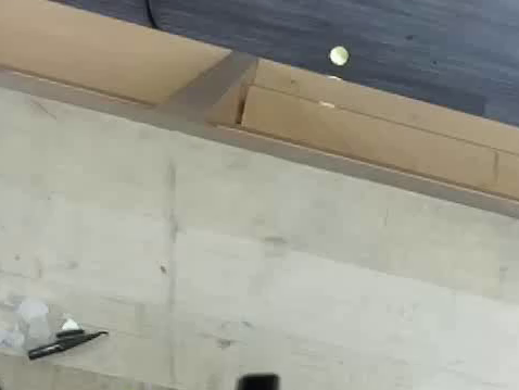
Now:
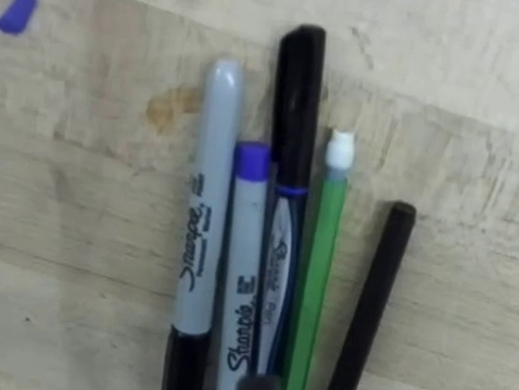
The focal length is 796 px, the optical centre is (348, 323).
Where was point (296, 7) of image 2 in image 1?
hidden
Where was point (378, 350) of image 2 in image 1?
out of view
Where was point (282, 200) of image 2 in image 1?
out of view
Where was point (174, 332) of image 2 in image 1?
out of view
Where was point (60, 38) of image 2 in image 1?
out of view
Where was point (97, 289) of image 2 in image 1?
out of view
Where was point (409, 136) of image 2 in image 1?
out of view
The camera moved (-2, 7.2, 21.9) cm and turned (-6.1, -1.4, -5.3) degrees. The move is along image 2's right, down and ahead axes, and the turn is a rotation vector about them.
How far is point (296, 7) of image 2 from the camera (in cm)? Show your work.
Same point in image 1: hidden, so can't triangulate
Estimated depth ≈ 21.9 cm
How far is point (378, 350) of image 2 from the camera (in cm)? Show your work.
Same point in image 1: out of view, so can't triangulate
Estimated depth ≈ 27.0 cm
